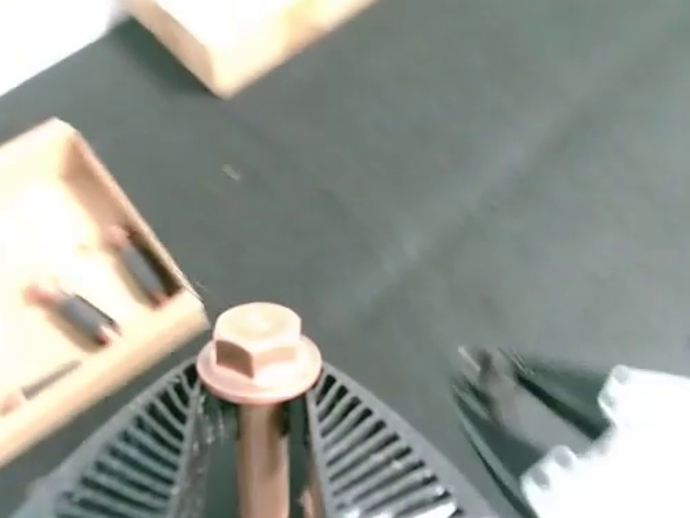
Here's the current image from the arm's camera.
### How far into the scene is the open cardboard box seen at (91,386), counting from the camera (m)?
about 0.397 m

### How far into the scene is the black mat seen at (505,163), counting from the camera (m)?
about 0.522 m

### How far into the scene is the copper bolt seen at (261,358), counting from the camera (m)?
about 0.110 m

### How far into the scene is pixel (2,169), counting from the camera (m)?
about 0.466 m

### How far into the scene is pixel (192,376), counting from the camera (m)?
about 0.120 m

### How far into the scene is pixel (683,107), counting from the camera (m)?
about 0.559 m

